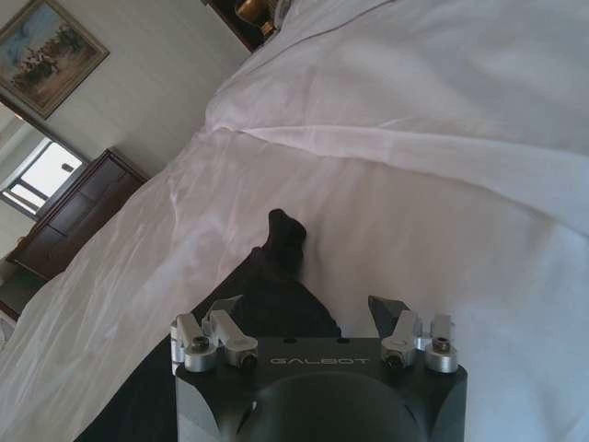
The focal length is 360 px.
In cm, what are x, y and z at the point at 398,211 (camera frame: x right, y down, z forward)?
(7.9, -0.9, 26.2)

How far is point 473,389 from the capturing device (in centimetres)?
16.5

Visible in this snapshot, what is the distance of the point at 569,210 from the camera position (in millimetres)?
175

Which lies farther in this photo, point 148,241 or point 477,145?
point 148,241

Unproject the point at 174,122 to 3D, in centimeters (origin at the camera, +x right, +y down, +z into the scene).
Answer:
(-110.2, -97.0, 343.0)

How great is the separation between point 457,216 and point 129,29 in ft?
12.041

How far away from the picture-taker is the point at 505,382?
159mm

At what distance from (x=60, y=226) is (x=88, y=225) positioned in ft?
0.675

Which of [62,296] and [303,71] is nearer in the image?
[303,71]

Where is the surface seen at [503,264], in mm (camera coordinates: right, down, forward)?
(111, 21, 185)

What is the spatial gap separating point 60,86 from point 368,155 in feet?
11.679

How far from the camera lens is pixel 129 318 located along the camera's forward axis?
1.753 ft

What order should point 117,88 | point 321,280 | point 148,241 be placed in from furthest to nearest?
point 117,88 > point 148,241 > point 321,280

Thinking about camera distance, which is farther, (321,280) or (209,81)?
(209,81)

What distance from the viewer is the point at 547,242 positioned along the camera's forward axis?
0.586 ft

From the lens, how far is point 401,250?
240mm

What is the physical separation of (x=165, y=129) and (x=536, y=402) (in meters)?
3.643

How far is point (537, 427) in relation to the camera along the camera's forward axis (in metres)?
0.146

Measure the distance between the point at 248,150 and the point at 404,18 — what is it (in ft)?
1.194

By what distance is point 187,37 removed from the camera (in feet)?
10.786

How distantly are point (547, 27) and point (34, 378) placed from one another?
0.872 metres

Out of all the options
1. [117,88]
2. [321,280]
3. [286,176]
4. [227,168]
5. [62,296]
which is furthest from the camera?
[117,88]

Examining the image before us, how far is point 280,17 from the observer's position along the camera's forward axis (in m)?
2.018
